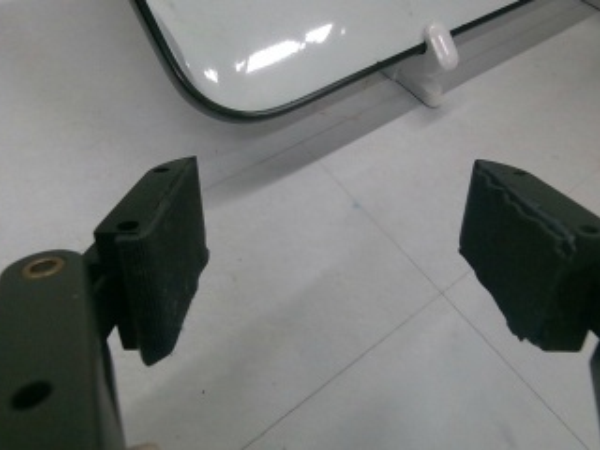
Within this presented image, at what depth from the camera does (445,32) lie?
7.30 inches

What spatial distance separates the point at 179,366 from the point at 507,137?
0.596 ft

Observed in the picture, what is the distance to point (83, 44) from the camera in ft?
0.733

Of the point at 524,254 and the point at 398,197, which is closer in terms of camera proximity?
the point at 524,254

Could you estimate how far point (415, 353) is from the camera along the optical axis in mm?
141

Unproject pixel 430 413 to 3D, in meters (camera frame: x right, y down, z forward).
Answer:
(0.042, 0.061, 0.131)

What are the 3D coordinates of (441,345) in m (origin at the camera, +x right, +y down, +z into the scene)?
(0.050, 0.043, 0.143)

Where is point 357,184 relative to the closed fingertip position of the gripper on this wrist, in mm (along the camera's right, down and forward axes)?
(18, -13, 73)

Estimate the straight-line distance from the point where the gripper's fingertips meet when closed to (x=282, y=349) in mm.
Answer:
59

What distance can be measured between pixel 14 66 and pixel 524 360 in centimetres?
26.9

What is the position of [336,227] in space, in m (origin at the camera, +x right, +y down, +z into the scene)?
(0.015, 0.001, 0.168)

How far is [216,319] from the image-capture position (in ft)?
0.474

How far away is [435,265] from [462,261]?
0.037 feet

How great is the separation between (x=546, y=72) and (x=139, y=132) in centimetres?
22.6

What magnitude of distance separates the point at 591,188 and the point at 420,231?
0.090 metres

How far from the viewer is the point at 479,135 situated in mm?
200

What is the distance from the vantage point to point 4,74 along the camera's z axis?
0.680 feet

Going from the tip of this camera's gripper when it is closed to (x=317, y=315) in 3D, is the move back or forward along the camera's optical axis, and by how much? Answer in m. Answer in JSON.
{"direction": "forward", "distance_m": 0.039}

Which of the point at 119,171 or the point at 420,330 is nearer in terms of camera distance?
the point at 420,330

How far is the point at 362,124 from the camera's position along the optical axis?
0.200 meters

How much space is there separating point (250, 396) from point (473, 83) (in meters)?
0.197

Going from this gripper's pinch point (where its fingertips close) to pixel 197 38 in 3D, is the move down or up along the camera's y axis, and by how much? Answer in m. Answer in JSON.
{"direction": "up", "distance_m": 0.062}

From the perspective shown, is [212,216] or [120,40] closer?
[212,216]

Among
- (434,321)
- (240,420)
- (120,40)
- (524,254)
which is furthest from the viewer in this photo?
(120,40)

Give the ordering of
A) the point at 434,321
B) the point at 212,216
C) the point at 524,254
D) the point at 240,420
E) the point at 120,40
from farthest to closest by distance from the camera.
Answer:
the point at 120,40 → the point at 212,216 → the point at 434,321 → the point at 240,420 → the point at 524,254

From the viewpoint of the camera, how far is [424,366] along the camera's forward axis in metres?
0.139

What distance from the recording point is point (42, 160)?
0.179m
